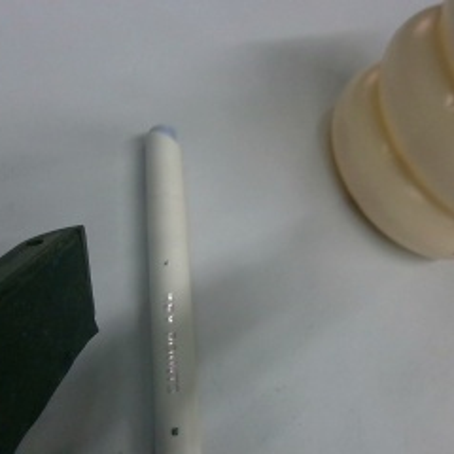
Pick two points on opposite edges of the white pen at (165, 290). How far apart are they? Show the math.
True span ≈ 1.2 cm
Edge pixels: (151, 291), (190, 289)
Span in the image = √((190 − 151)² + (291 − 289)²) = 39 px
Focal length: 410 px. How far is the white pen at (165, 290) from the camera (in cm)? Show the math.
Depth = focal length × true span ÷ span in the image = 410 × 1.2 ÷ 39 = 12.6 cm
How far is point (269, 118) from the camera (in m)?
0.185
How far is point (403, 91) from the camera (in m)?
0.147
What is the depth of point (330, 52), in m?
0.225
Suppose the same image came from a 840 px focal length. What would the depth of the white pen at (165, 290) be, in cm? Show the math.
Depth = focal length × true span ÷ span in the image = 840 × 1.2 ÷ 39 = 25.8 cm
